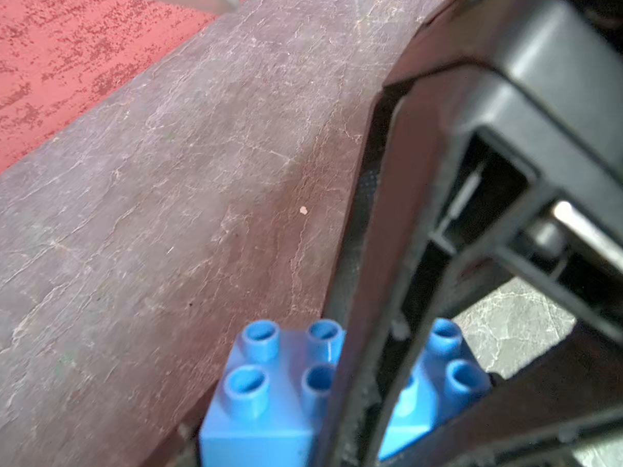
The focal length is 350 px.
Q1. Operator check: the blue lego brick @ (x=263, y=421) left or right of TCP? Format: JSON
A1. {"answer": "left"}

